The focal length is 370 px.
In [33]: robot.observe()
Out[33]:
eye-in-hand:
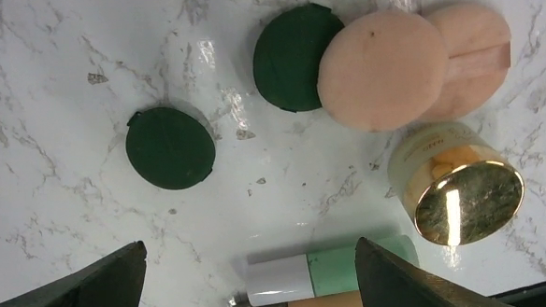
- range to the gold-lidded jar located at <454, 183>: 18.1 centimetres
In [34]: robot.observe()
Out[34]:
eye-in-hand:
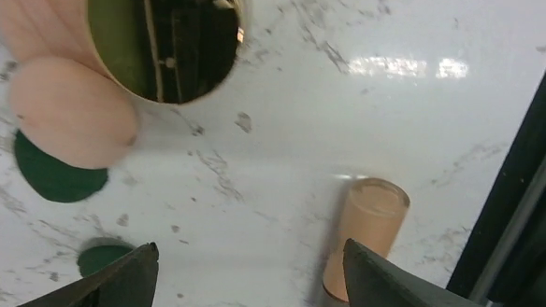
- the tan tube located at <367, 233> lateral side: right
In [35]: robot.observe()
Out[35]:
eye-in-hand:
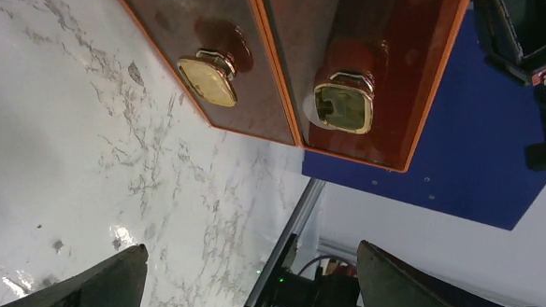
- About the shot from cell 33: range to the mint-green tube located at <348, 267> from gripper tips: 12.1 centimetres
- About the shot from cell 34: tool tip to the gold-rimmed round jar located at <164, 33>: 8.6 centimetres
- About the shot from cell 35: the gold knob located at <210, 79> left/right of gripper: left
